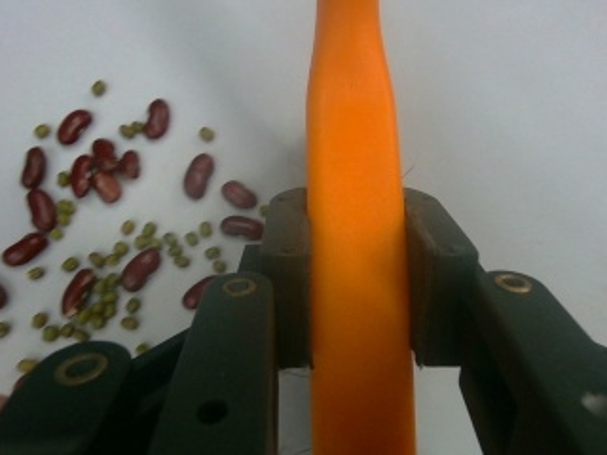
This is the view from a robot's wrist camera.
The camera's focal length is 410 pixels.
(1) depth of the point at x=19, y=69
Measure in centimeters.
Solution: 15.3 centimeters
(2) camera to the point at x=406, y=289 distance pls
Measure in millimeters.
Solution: 88 millimeters
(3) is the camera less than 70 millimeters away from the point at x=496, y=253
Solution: no
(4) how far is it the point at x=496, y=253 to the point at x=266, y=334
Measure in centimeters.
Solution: 13.2 centimeters
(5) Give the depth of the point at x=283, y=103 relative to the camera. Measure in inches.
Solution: 6.5 inches
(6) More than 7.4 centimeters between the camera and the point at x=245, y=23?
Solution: yes
